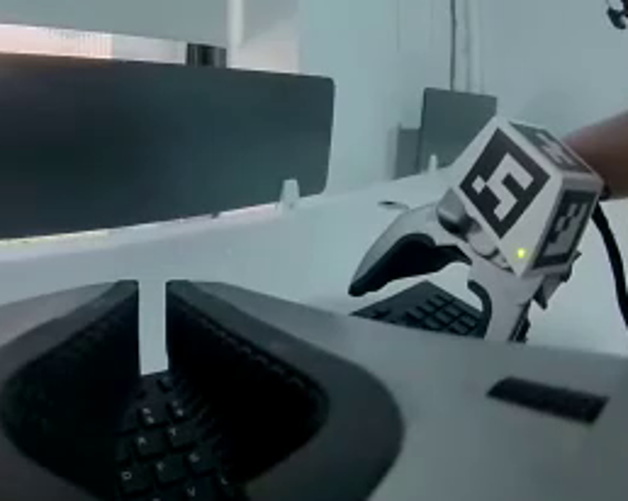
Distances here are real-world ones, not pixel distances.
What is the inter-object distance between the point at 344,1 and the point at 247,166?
531 mm

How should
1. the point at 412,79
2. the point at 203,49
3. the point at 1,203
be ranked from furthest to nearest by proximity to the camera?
the point at 412,79 → the point at 203,49 → the point at 1,203

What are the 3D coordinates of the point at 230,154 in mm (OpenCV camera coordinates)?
(-124, -144, 554)

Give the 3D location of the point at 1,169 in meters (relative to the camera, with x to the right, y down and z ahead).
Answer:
(-0.338, -0.066, 0.303)

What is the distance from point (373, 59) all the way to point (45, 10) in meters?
0.844

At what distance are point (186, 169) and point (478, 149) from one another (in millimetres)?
377

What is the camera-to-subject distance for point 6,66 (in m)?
0.258

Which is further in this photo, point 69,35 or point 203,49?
point 203,49

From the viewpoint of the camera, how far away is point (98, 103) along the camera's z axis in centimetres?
36.1

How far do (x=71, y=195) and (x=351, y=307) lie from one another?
0.352 meters

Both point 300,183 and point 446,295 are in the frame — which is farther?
point 300,183

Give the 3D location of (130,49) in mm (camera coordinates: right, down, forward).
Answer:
(-388, -434, 657)

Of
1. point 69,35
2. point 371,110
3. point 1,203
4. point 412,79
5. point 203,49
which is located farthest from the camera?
point 412,79

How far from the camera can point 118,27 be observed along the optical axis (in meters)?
0.553

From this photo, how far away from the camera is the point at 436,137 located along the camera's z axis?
1128 millimetres

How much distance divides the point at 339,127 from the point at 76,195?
2.207 ft

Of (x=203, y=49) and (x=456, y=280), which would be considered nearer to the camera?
(x=456, y=280)

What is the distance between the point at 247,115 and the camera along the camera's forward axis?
552mm

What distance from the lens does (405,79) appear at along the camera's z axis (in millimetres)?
1146

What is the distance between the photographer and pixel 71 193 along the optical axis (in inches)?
15.06

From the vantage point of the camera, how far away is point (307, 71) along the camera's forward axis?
74.3cm

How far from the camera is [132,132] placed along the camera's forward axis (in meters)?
0.413

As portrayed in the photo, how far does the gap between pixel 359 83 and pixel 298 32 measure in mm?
279
